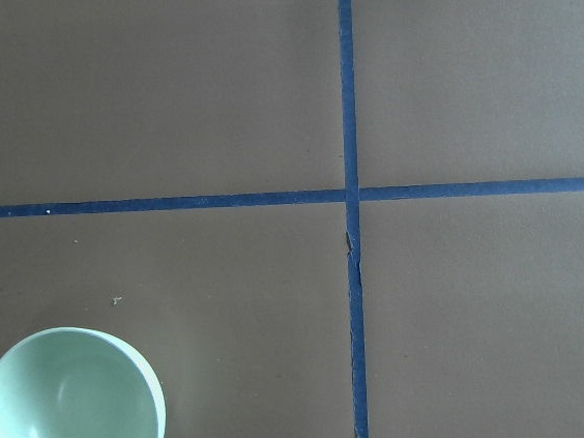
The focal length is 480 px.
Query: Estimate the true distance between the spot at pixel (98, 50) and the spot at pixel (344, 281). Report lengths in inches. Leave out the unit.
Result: 11.0
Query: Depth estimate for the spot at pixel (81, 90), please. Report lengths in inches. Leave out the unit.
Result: 15.8
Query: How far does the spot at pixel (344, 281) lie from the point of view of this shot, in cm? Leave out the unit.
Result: 37.1
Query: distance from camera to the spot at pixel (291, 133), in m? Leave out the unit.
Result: 0.383
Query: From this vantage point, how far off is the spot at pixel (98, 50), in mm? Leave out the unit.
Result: 402
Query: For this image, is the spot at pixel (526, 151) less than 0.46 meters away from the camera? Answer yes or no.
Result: yes
